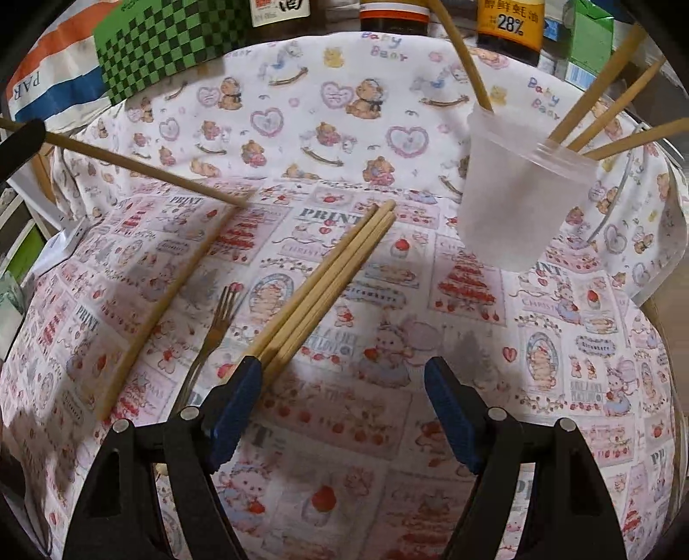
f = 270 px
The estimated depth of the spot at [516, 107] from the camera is 0.14 m.
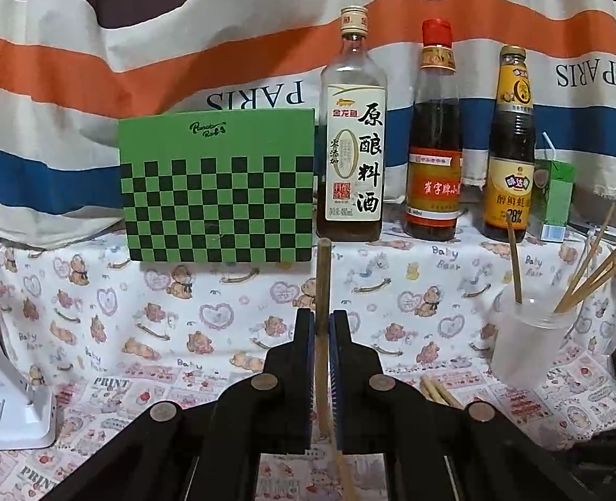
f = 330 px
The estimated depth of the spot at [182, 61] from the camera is 0.28 m.
